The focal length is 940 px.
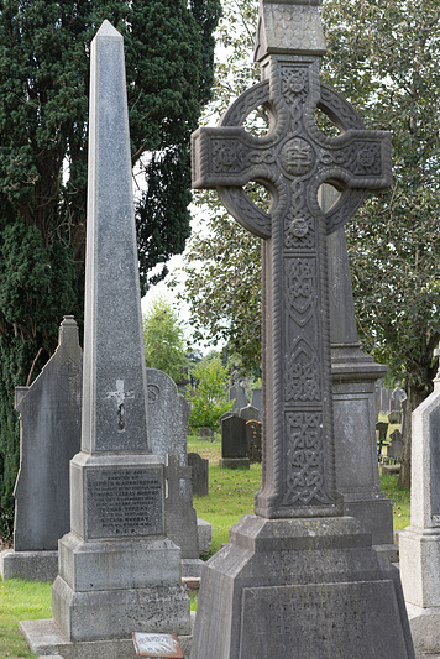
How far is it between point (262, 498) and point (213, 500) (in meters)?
13.4

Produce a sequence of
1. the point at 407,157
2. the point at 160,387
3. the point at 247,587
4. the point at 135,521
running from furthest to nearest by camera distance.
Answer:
the point at 407,157, the point at 160,387, the point at 135,521, the point at 247,587

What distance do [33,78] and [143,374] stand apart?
6.50 m

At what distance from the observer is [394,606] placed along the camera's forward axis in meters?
4.30

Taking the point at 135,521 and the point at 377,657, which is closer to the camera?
the point at 377,657

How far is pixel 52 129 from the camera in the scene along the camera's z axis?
12.3 metres

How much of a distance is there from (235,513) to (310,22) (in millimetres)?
11993

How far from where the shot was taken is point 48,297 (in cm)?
1239

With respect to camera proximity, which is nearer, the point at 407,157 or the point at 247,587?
the point at 247,587

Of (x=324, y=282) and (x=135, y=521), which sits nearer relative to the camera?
(x=324, y=282)

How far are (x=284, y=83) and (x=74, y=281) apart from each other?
28.0 feet

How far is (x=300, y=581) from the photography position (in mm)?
4241

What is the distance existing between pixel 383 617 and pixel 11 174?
9.26 metres

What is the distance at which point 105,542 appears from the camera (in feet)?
23.8

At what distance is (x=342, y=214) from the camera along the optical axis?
15.7ft

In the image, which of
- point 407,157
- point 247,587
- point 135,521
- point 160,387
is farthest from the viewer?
point 407,157

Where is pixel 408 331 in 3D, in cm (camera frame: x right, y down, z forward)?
(357, 5, 1768)

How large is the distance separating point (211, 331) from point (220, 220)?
227 cm

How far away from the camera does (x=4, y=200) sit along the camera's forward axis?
12641mm

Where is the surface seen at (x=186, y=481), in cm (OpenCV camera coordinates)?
(-39, 173, 1062)

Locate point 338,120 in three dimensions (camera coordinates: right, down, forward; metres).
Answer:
(0.61, -1.08, 4.83)

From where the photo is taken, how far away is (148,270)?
569 inches

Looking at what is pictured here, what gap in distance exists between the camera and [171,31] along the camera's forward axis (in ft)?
43.5
